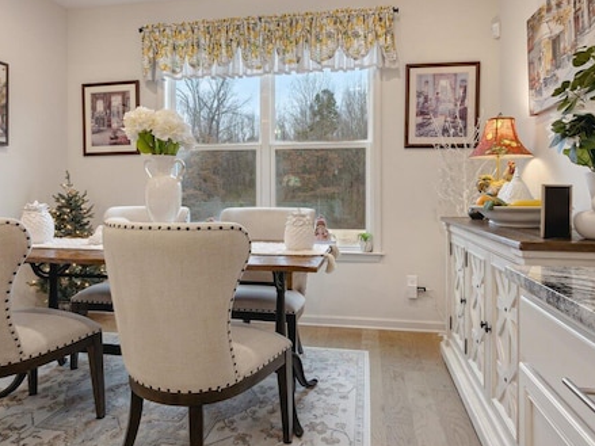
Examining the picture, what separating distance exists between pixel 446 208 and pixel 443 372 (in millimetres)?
1292

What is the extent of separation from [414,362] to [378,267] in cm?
87

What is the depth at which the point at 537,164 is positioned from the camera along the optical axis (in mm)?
2558

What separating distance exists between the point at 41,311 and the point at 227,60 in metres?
2.40

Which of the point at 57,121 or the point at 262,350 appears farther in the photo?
the point at 57,121

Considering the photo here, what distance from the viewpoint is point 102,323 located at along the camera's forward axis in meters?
3.69

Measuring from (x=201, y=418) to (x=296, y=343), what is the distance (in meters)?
1.08

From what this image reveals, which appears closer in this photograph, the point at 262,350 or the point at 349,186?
the point at 262,350

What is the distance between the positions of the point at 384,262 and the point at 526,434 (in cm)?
251

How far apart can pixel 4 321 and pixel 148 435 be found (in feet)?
2.62

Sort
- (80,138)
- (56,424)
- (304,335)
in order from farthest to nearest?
(80,138) → (304,335) → (56,424)

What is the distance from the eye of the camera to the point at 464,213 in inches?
128

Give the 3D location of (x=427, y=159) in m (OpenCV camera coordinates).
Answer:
(1.04, -0.51, 3.37)

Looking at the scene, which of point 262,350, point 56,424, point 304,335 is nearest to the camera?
point 262,350

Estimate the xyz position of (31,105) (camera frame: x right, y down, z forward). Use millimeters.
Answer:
(-2237, -998, 3521)

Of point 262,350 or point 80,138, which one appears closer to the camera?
point 262,350

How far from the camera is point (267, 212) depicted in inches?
108

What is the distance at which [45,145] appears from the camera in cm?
370

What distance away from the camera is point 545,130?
2.44m

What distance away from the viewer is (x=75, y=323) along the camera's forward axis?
6.52 feet

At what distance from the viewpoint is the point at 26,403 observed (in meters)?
2.27

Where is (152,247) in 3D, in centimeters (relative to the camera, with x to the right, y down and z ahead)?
(-46, 8, 136)

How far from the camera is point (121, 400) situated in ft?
7.58
